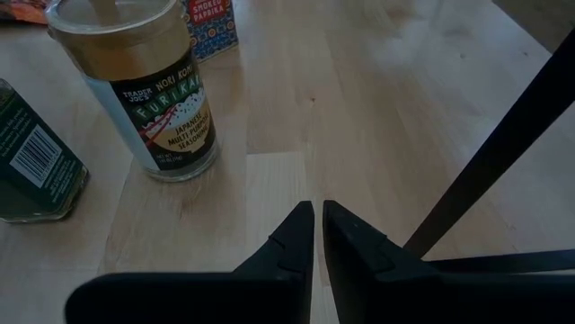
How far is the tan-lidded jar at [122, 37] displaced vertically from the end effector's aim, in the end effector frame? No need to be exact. Target offset 6 centimeters up.
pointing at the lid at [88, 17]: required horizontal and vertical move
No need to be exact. Needs 11 centimeters left and 7 centimeters up to point at the lid at [88, 17].
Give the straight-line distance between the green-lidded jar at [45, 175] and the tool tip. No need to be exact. Distance is 17 centimeters.
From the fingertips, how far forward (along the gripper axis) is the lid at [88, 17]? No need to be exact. The lid at [88, 17] is 6 centimeters ahead.
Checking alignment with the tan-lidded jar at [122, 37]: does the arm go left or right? Left.
